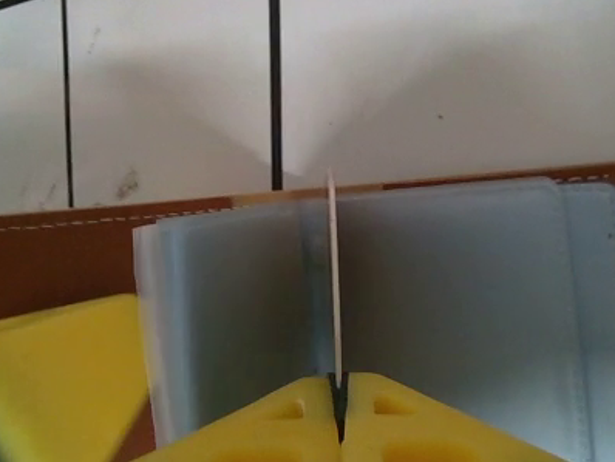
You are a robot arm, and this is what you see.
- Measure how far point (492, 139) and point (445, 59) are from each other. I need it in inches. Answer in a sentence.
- The actual distance between point (492, 139) and point (445, 59) is close to 0.8 inches.
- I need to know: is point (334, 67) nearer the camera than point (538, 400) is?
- No.
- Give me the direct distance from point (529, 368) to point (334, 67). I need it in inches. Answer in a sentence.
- Measured point to point, point (529, 368) and point (334, 67) are 3.1 inches apart.
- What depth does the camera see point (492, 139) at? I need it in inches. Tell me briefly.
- From the lens, point (492, 139) is about 4.7 inches away.
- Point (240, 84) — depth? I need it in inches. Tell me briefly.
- The depth at point (240, 84) is 6.4 inches.
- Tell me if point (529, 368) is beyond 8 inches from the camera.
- No.
